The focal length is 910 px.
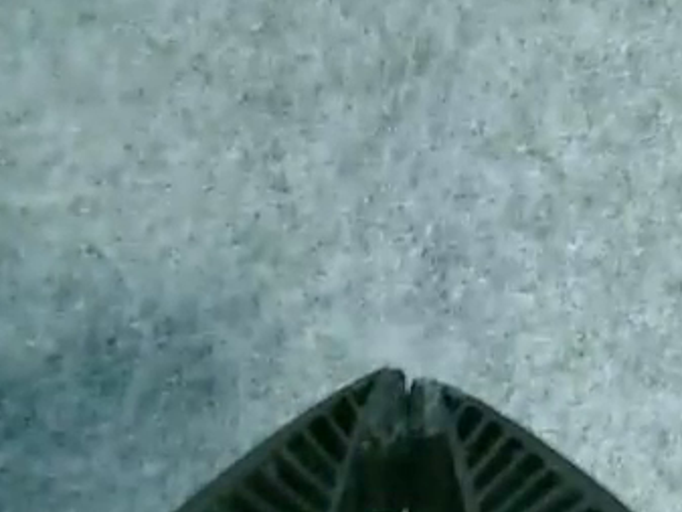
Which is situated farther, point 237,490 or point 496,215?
point 496,215

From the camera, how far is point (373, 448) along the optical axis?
0.113 m

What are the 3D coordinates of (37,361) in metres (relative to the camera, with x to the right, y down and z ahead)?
(-0.052, 0.018, 0.170)

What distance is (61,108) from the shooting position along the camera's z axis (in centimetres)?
17.8

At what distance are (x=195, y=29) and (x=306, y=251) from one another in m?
0.048

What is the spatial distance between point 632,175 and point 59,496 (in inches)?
4.72

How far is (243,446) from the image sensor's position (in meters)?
0.168

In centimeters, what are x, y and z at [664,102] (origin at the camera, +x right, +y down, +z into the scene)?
(6.6, -3.1, 17.8)

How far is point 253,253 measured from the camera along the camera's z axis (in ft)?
0.568

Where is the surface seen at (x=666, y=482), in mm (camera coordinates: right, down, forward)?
(61, 43, 167)

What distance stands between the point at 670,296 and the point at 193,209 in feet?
0.304

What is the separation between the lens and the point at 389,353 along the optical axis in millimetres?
170

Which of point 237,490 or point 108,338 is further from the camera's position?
point 108,338

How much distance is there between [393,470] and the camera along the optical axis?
11.7 centimetres

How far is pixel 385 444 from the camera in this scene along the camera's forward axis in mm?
115

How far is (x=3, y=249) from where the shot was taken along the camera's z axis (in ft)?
0.569

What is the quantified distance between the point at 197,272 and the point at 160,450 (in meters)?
0.032

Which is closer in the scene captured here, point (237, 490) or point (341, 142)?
point (237, 490)

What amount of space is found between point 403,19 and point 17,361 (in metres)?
0.094

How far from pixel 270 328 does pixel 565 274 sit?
0.186 ft

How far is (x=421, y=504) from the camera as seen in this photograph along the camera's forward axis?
12.1cm
